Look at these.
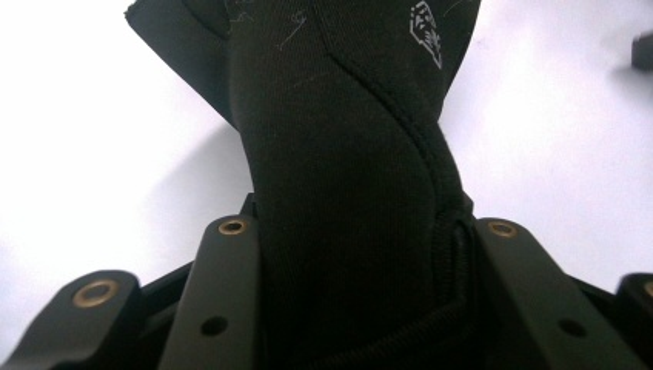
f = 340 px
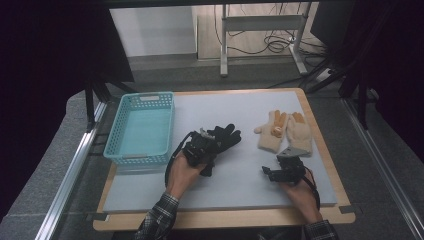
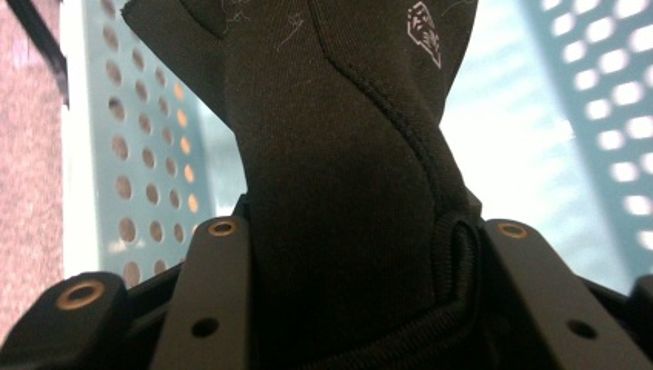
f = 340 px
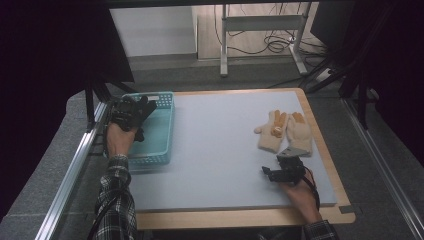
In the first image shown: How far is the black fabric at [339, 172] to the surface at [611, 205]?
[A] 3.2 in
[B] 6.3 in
[B] 6.3 in
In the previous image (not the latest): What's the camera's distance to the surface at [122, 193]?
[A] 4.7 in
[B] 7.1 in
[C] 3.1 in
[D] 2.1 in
[A] 4.7 in
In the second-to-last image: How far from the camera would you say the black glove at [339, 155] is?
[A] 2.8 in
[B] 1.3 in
[A] 2.8 in
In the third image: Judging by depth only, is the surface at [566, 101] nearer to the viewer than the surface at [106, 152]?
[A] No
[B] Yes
[A] No
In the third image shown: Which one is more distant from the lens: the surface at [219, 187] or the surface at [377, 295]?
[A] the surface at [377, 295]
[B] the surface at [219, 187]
[B] the surface at [219, 187]
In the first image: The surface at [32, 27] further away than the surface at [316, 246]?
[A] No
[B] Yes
[B] Yes
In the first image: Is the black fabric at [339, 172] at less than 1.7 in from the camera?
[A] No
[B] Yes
[A] No
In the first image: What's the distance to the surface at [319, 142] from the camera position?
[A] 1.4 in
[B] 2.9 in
[B] 2.9 in
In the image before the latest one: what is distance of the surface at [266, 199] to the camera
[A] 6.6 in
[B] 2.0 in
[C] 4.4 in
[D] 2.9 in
[D] 2.9 in
